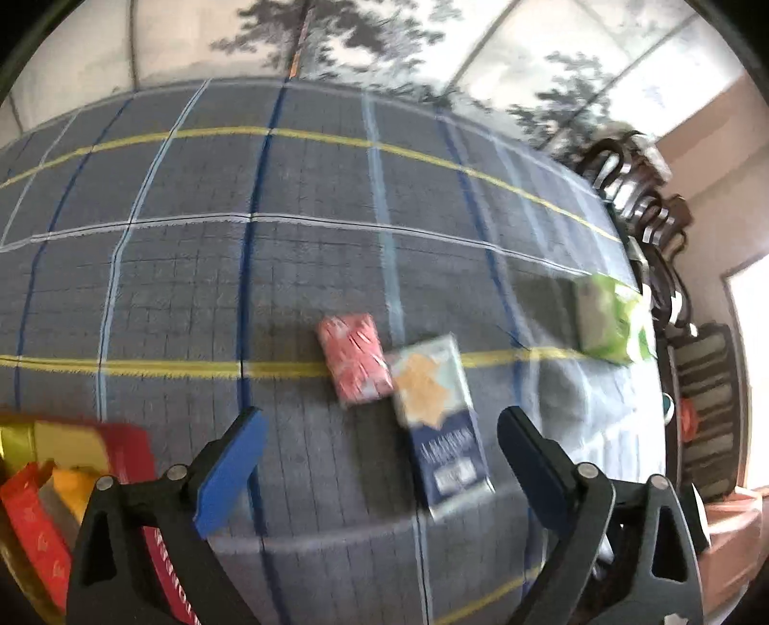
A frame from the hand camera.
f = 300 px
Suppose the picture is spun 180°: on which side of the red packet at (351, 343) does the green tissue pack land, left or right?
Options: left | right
left
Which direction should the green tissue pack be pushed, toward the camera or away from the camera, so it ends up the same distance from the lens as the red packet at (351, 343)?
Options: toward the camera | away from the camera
toward the camera
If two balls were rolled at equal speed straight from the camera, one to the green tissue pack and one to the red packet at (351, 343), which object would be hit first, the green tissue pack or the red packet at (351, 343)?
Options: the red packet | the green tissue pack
the red packet
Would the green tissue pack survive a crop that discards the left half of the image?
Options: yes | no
yes
